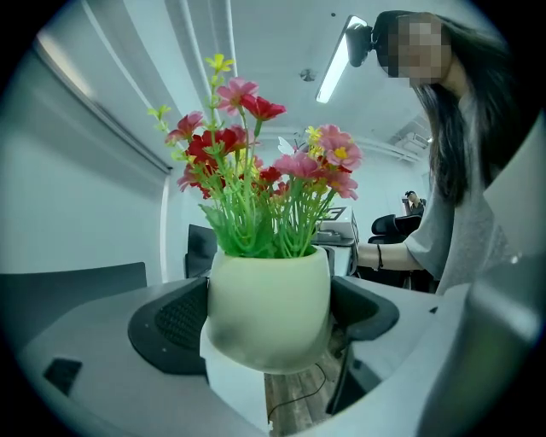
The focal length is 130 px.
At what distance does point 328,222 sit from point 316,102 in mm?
2142

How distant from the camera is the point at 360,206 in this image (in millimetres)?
2021

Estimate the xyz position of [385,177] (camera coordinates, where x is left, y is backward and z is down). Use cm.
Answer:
(-244.0, -222.7, -87.5)

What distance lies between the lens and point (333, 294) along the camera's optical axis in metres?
0.071

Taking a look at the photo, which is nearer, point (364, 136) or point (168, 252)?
point (168, 252)

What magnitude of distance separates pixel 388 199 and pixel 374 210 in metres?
0.561

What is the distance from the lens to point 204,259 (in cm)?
91.1

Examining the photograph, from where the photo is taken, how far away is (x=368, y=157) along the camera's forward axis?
7.316 feet

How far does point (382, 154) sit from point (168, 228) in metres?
4.048

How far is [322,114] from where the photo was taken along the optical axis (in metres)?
1.661

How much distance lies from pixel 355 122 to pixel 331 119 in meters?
0.519

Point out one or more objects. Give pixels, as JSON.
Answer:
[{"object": "pot", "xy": [269, 307]}, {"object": "flowers", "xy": [257, 171]}]

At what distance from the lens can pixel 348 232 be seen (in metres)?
0.188

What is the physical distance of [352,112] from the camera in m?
1.577

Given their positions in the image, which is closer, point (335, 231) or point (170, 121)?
point (335, 231)

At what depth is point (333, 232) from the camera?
201mm

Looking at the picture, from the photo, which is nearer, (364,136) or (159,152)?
(159,152)

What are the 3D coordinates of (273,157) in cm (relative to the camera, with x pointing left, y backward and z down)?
(-0.1, -210.8, -103.3)
